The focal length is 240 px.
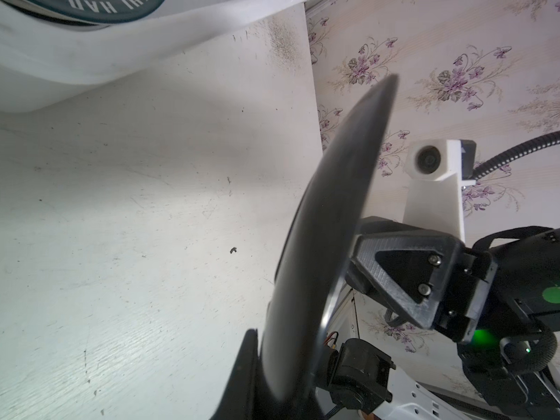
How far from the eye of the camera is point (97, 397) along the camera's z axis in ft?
0.647

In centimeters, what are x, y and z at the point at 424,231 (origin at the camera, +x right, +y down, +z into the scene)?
(10.2, 1.4, 17.3)

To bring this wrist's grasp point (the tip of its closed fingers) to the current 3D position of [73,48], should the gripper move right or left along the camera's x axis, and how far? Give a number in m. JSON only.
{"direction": "left", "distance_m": 0.071}

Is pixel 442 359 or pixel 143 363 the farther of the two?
pixel 442 359

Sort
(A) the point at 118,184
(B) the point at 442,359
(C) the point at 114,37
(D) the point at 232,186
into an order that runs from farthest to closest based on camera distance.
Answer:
(B) the point at 442,359 → (D) the point at 232,186 → (A) the point at 118,184 → (C) the point at 114,37

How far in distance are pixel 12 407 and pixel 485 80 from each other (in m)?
0.807

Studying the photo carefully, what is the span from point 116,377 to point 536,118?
30.30 inches

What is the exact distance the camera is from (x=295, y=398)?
5.8cm

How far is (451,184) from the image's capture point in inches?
7.69

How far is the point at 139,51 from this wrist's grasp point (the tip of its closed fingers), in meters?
0.132

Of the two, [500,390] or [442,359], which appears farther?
[442,359]

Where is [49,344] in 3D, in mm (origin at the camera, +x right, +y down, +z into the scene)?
(-178, 98, 175)

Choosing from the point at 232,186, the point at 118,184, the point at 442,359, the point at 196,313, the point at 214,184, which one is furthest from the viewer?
the point at 442,359

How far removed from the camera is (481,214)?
553mm

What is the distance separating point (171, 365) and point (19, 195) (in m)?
0.204

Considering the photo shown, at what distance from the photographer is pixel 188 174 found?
0.287m

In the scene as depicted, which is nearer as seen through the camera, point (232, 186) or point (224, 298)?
point (224, 298)

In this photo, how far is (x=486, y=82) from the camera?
20.11 inches

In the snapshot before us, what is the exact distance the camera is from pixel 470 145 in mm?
198

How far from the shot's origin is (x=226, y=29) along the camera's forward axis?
0.506 ft

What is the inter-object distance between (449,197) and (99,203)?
0.302m

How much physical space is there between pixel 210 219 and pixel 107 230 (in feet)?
0.392

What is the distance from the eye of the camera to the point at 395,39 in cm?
58.0

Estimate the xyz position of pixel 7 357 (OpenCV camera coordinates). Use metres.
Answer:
(-0.191, 0.097, 0.157)

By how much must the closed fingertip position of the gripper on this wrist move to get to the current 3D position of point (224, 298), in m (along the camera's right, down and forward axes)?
(-0.072, 0.063, 0.225)

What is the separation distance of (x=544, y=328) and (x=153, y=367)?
0.348m

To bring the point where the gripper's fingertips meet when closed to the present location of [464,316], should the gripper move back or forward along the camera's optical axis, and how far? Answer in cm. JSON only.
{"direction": "forward", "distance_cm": 7.4}
